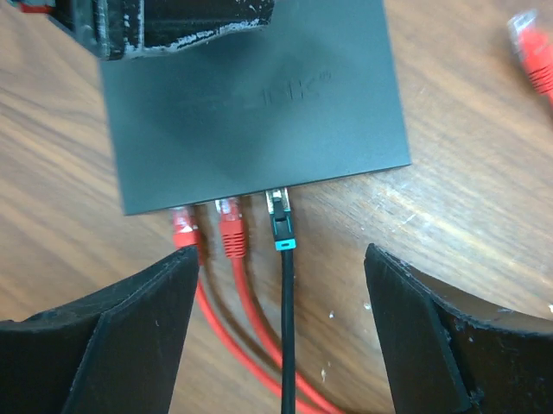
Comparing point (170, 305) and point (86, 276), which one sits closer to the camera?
point (170, 305)

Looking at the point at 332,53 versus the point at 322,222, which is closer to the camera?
the point at 332,53

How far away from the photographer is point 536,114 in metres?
0.189

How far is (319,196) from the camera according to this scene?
0.664ft

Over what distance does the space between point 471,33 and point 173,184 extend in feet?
0.618

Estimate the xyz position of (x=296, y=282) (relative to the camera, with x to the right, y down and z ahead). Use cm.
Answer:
(0.8, 4.2, 20.6)

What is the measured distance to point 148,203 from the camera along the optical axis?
0.613ft

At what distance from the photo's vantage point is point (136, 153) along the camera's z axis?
18.7cm

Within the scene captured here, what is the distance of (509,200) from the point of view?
192 mm

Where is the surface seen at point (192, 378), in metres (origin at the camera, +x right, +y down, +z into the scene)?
(-0.058, 0.105, 0.214)

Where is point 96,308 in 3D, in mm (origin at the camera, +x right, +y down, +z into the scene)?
(-44, 23, 79)

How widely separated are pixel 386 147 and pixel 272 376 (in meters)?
0.151

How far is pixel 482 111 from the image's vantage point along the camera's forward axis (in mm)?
192

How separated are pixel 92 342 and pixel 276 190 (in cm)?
12.8

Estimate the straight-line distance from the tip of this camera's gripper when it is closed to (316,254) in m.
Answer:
0.059

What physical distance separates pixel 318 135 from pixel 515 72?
12.0cm

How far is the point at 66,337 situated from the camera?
59mm

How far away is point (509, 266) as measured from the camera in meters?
0.193

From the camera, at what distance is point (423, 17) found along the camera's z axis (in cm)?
19.3

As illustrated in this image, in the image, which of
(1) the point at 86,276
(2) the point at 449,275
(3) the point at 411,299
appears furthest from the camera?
(1) the point at 86,276

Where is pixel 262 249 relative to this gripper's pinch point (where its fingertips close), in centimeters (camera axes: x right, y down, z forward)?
(-1.1, 0.5, 5.7)

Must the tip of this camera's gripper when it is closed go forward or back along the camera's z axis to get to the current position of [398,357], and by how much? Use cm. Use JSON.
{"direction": "back", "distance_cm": 4.5}

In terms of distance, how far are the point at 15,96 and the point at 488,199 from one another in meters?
0.301

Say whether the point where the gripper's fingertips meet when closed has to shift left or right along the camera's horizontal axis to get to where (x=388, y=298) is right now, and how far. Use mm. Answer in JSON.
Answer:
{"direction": "right", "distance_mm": 37}

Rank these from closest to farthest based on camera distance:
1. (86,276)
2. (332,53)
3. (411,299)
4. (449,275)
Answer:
1. (411,299)
2. (332,53)
3. (449,275)
4. (86,276)

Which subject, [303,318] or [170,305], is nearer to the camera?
[170,305]

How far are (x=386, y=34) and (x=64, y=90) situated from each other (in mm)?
199
